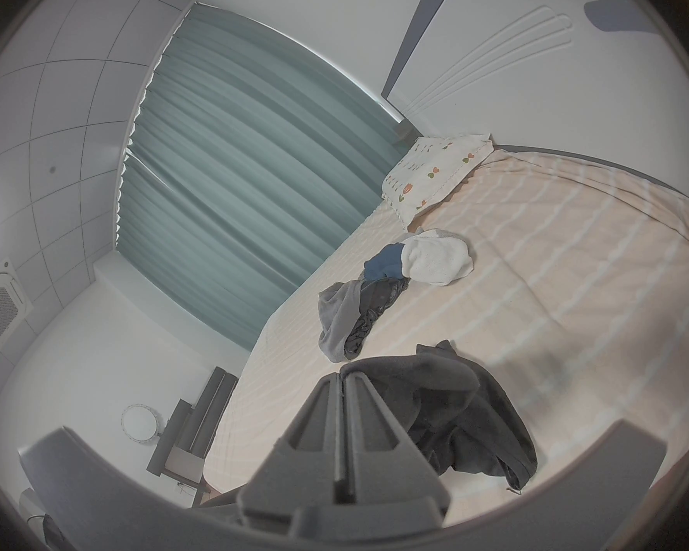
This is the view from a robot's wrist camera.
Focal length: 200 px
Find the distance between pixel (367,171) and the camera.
Close to 143.5 centimeters.
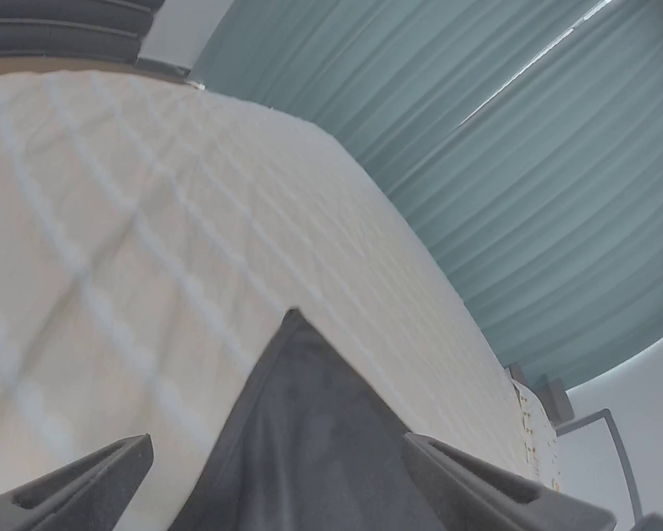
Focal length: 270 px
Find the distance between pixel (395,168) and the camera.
Close to 146.4 centimeters.
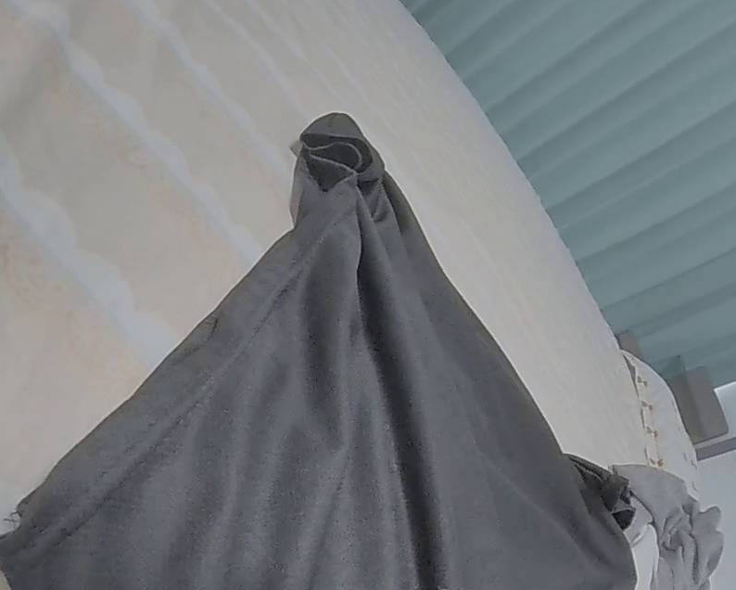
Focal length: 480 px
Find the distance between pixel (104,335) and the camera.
Close to 12.9 centimeters.
